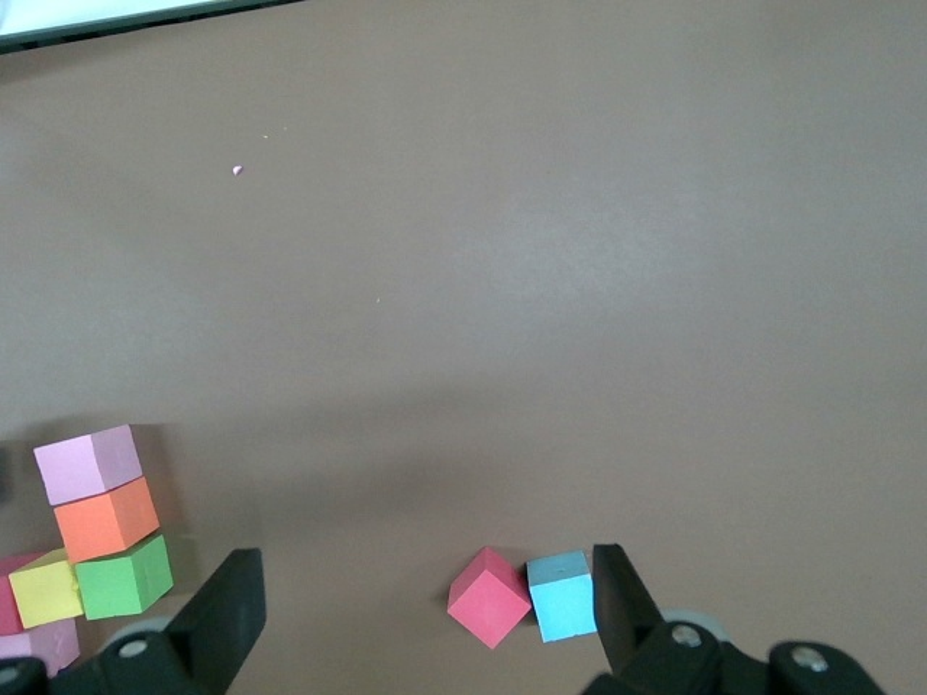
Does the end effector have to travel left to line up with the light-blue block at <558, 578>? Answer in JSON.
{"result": false}
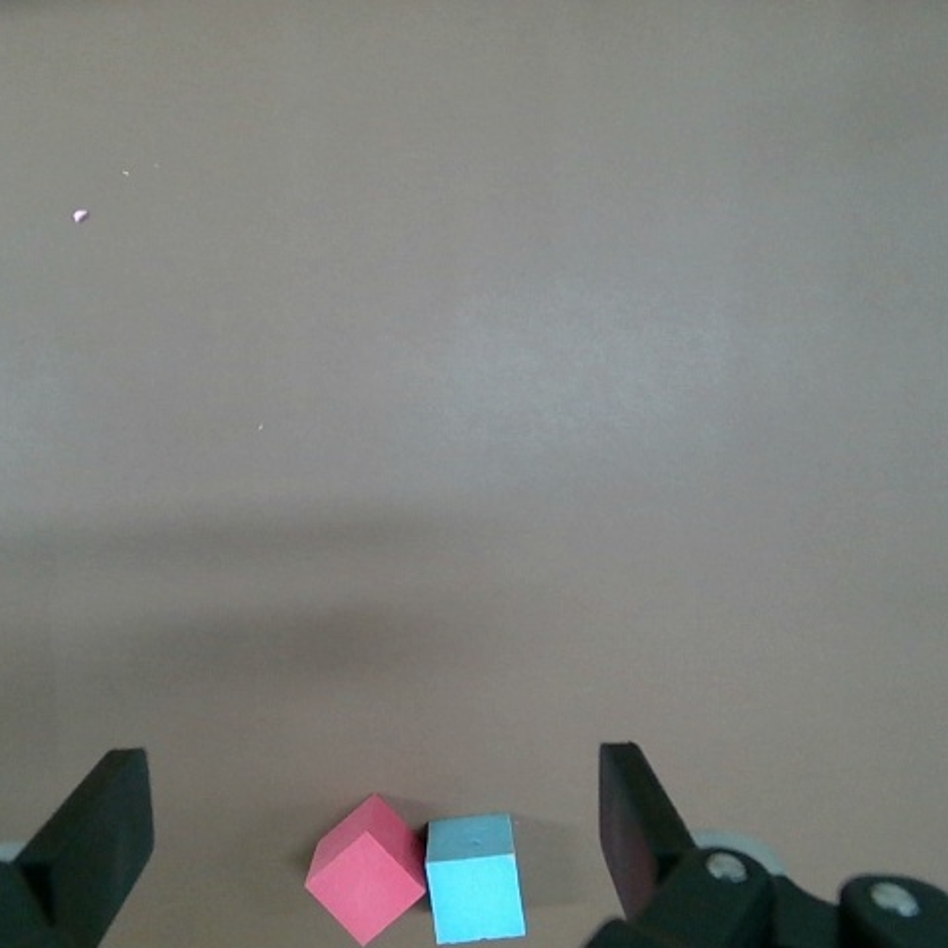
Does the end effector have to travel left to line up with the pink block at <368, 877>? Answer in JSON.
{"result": true}
